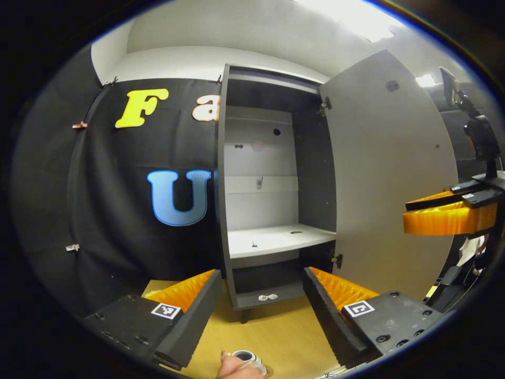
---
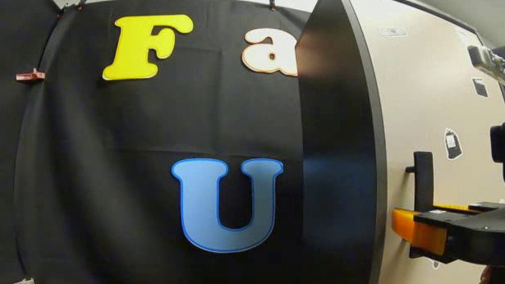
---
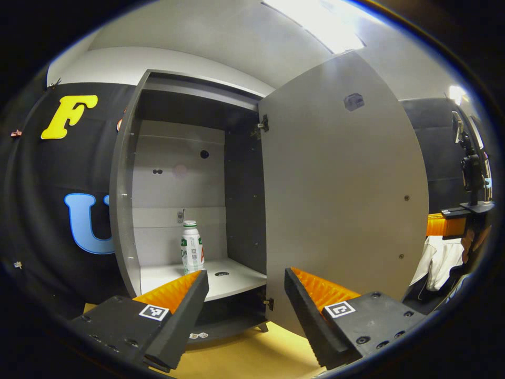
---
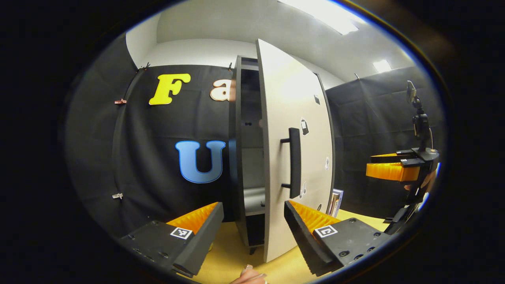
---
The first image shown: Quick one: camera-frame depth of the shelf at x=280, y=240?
49.3cm.
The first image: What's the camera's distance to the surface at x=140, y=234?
68.1cm.
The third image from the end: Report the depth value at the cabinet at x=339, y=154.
42.9cm.
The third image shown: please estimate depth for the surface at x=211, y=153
65.9cm.
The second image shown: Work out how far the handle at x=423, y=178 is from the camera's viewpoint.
26.9cm.
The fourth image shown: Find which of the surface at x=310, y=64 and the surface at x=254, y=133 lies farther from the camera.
The surface at x=310, y=64.
